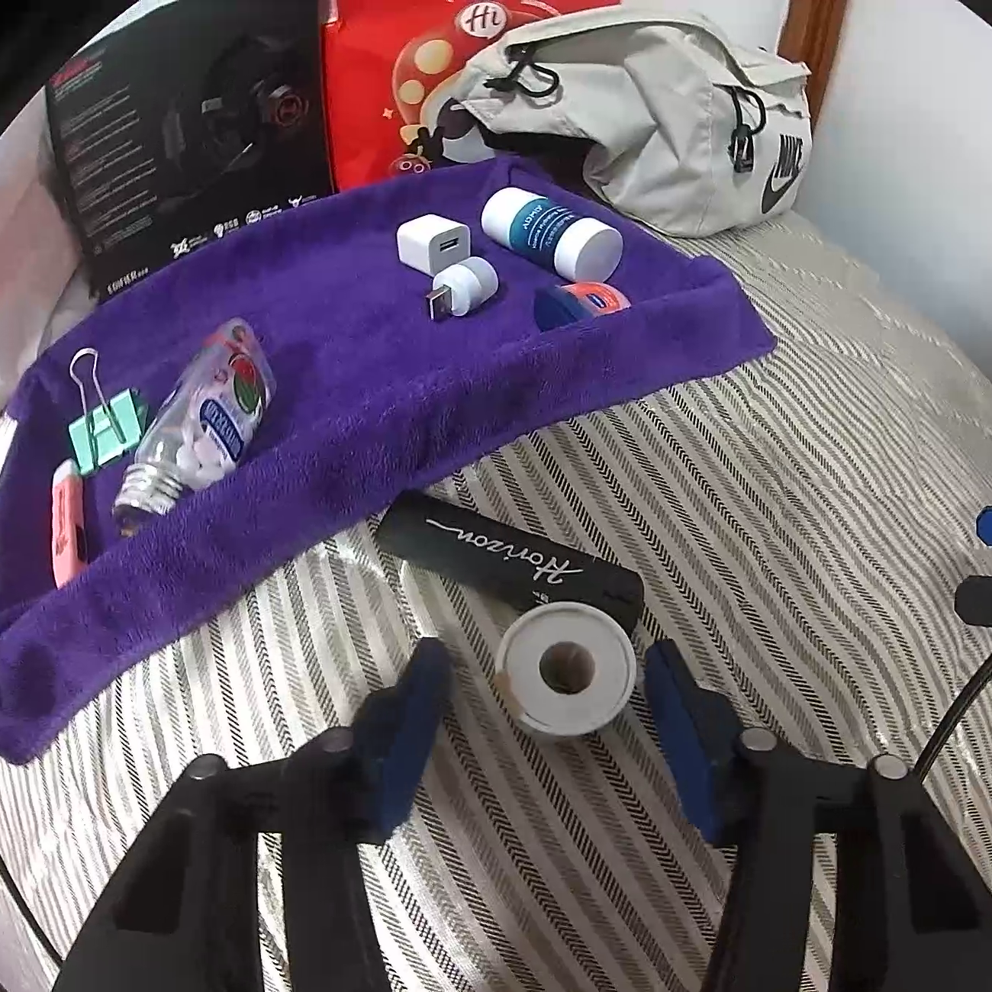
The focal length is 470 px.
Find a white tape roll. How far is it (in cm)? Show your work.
Position in the image: (566, 672)
Endpoints: (507, 700), (627, 636)
Size in the image = sqrt((627 - 507)**2 + (700 - 636)**2) = 136 px
Actual size ~ 2.9 cm
Depth = focal length * actual size / size in the image = 470 * 2.9 / 136 = 10.0 cm
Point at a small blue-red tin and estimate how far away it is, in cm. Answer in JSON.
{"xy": [581, 302], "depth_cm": 17.6}
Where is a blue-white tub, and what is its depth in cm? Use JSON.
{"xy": [551, 233], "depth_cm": 19.5}
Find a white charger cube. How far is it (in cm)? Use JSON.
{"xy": [433, 243], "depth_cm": 19.4}
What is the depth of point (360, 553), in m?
0.138
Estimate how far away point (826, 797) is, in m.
0.061
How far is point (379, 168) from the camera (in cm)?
25.0
